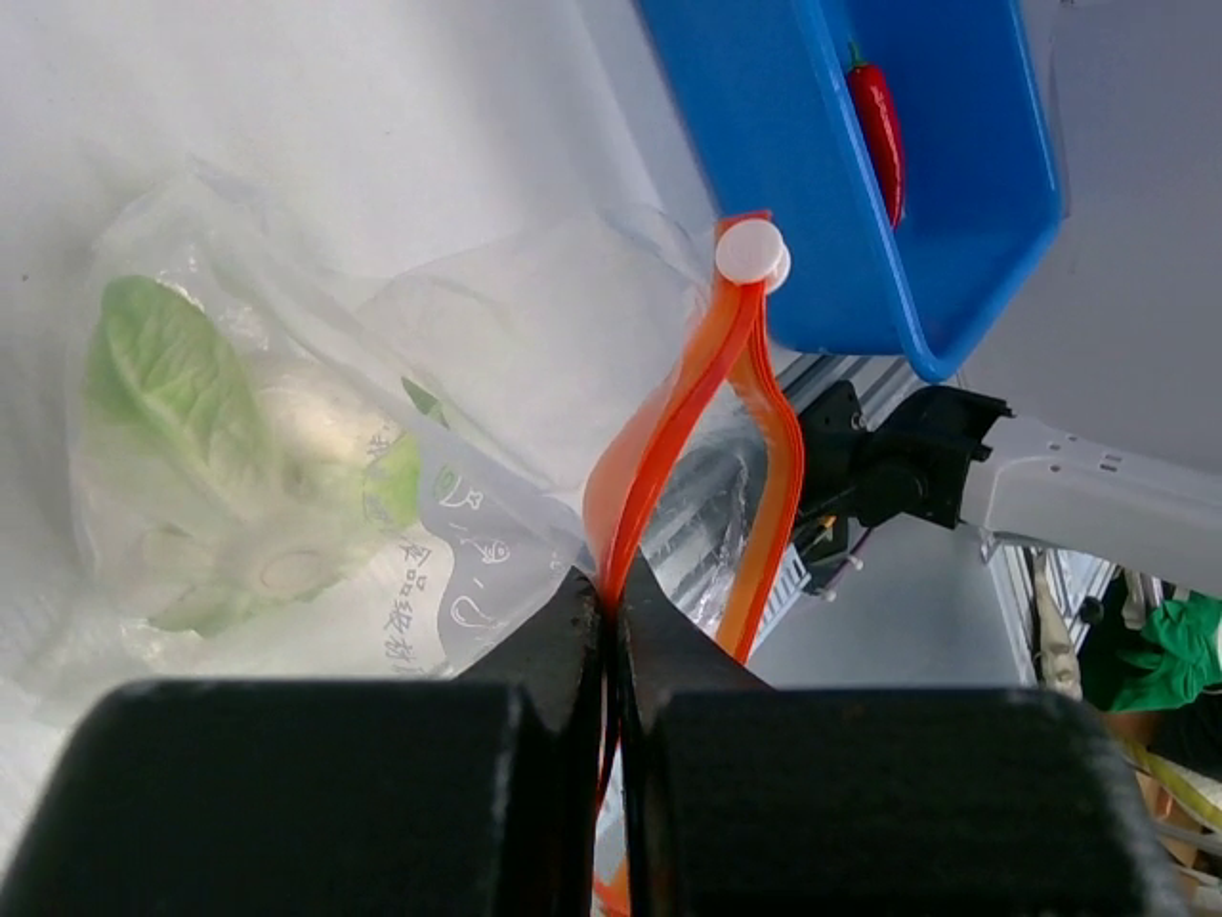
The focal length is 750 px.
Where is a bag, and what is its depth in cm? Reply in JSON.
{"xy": [325, 486], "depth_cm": 33.3}
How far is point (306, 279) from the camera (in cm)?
33.6
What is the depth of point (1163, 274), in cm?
61.4
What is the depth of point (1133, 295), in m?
0.637
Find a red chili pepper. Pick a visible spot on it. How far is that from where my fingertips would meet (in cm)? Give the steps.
Where the fingertips would meet: at (608, 553), depth ~ 14.9 cm
Red chili pepper: at (867, 85), depth ~ 60.1 cm
Forward = object depth - fingertip depth = 60.1 - 14.9 = 45.2 cm
Right of the fingertips ~ 20.5 cm
Down from the fingertips ~ -32.6 cm
Total distance = sqrt(forward**2 + right**2 + down**2) = sqrt(45.2**2 + 20.5**2 + (-32.6)**2) = 59.4 cm
